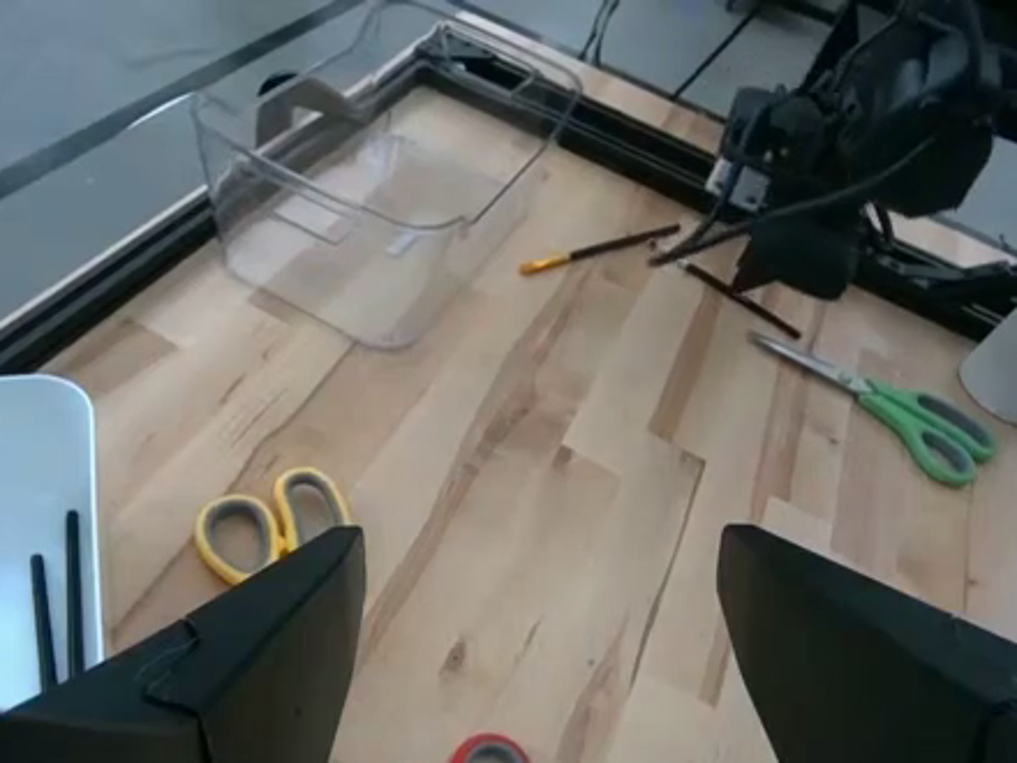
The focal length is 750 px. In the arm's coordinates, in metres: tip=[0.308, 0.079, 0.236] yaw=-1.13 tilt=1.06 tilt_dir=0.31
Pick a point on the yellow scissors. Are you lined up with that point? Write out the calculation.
Yellow scissors: at (313, 507)
Spot straight below the gripper: below the picture
Offset right in the picture ≈ -0.046 m
Offset up in the picture ≈ 0.163 m
Picture right, in the arm's axes = (cos(yaw), sin(yaw)) = (cos(-1.13), sin(-1.13)) = (0.427, -0.904)
Picture up, in the arm's axes = (-sin(yaw), cos(yaw)) = (0.904, 0.427)
Move = offset right × picture right + offset up × picture up = -0.046 × (0.427, -0.904) + 0.163 × (0.904, 0.427) = (0.128, 0.111) m
Goal = tip + move = (0.308, 0.079) + (0.128, 0.111) = (0.436, 0.190) m
Distance to move = √(0.128² + 0.111²) = 0.169 m
Lined up (within 0.02 m)? 0.169 ≥ 0.02, so no
